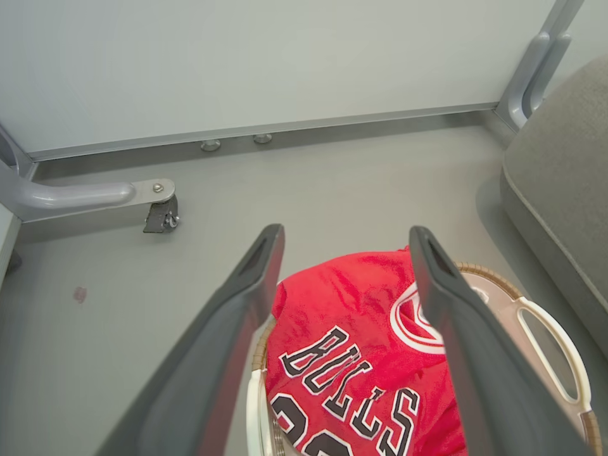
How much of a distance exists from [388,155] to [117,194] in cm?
50.8

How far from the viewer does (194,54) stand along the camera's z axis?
461 mm

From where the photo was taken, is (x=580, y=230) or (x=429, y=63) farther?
(x=429, y=63)

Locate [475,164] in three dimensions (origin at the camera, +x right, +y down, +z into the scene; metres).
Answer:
(0.384, -0.142, 0.647)

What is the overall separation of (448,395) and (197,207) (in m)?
0.479

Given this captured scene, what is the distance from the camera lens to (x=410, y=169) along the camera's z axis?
636 millimetres

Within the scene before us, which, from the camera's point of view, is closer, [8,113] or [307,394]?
[307,394]

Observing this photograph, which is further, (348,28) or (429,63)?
(429,63)

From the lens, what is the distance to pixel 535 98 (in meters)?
0.652

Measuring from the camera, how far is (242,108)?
54.9 centimetres

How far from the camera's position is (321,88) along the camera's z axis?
0.551 m

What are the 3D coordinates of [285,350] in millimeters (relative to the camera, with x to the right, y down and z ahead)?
(-15, 108, 278)

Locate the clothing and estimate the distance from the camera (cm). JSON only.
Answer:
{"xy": [349, 342], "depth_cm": 29.0}

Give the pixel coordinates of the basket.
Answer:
[555, 354]

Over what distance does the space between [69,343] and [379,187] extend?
54.9 centimetres

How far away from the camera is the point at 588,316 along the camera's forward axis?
38.4cm

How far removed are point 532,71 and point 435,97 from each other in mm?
221

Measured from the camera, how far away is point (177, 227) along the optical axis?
547 mm

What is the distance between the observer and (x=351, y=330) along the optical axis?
289mm
